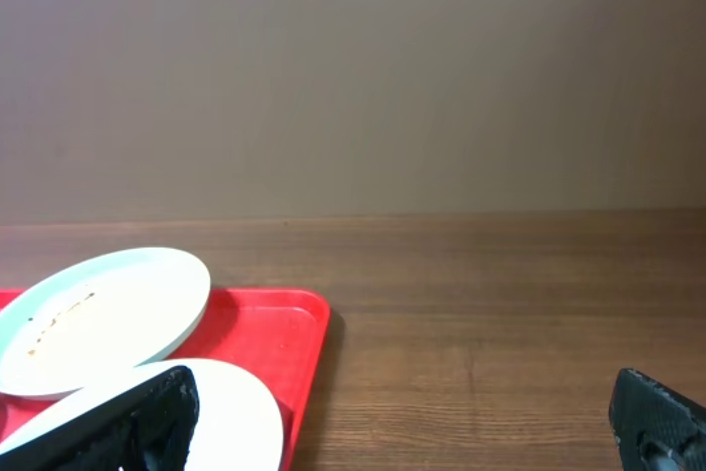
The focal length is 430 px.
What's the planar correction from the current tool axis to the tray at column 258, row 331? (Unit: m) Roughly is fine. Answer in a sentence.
To center the tray at column 258, row 331 on the tool axis, the gripper moves 0.14 m left and 0.18 m down.

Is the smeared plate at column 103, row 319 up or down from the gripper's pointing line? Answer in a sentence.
For pointing at the smeared plate at column 103, row 319, the required vertical shift in the gripper frame is down.

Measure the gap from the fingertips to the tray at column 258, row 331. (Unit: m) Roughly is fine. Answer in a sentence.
From the fingertips, the distance to the tray at column 258, row 331 comes to 0.33 m.

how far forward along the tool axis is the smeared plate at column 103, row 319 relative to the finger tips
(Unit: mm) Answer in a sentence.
Measured along the approach axis, the fingertips are short of the smeared plate at column 103, row 319 by 260 mm.

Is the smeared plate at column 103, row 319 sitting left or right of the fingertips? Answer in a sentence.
In the photo, the smeared plate at column 103, row 319 is found to the left of the gripper.

